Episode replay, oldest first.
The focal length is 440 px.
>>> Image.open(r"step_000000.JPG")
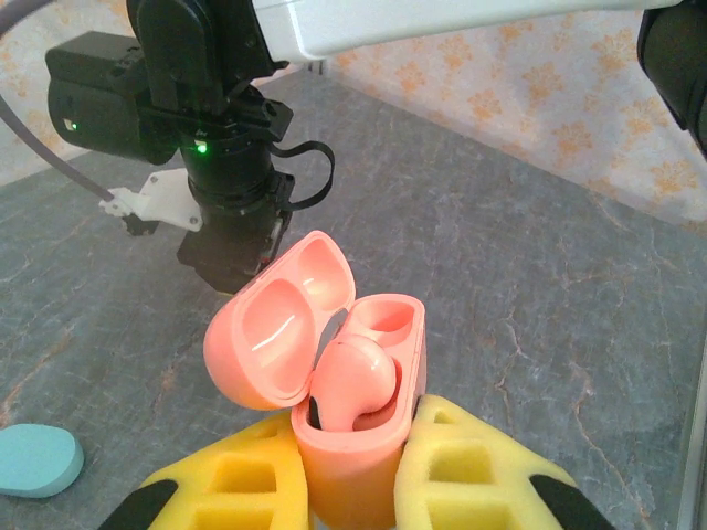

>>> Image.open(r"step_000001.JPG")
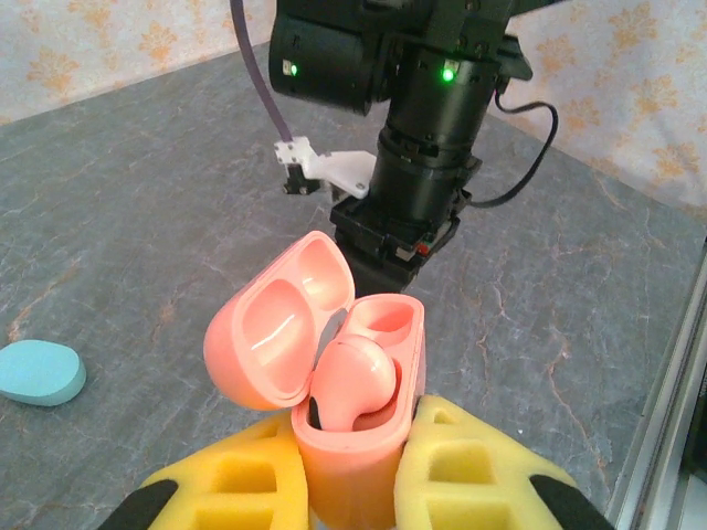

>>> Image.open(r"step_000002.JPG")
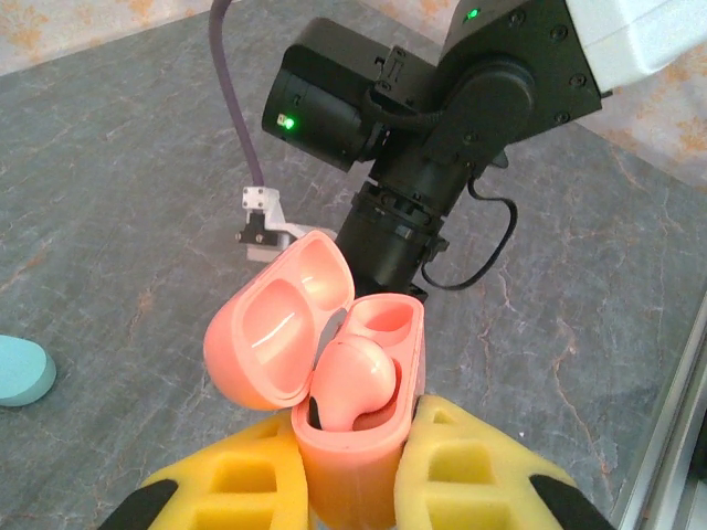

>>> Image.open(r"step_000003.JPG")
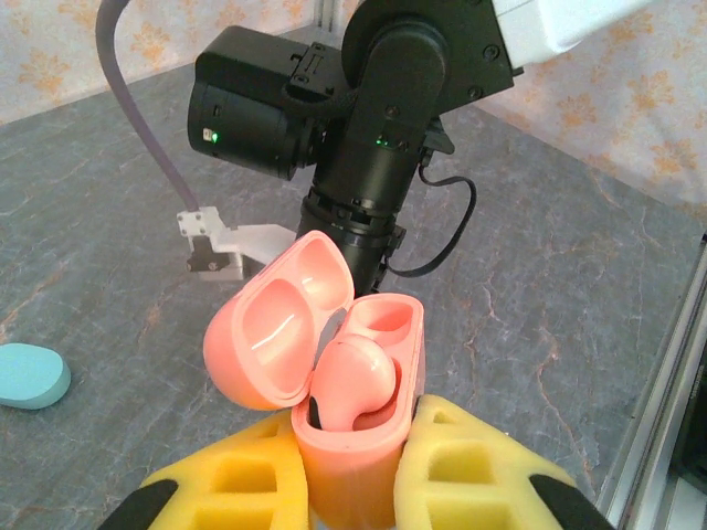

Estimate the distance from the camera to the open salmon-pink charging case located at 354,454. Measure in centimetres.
6.8
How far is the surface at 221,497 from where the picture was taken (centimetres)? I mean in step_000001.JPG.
5.9
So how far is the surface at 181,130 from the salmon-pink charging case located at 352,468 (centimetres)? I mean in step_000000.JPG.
23.0
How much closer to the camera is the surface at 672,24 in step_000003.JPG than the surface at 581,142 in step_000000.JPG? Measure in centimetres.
12.0
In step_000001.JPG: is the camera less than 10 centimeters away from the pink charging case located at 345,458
yes
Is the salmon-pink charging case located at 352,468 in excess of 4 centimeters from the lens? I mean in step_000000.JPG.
yes
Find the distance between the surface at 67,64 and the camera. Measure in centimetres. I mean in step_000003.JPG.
53.7
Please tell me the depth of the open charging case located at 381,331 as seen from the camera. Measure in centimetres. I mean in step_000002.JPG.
11.1
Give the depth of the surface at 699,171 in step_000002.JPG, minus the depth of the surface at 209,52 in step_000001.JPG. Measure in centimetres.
-9.8
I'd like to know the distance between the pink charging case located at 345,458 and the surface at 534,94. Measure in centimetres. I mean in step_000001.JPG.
73.1
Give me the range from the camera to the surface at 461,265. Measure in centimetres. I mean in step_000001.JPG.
45.6
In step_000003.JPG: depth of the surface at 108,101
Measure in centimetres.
56.1
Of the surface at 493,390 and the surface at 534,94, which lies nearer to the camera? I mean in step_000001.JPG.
surface at 493,390
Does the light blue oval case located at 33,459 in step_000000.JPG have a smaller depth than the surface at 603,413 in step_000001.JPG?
yes
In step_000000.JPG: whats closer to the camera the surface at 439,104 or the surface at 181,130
surface at 181,130
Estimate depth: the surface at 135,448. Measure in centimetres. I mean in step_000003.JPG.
30.3
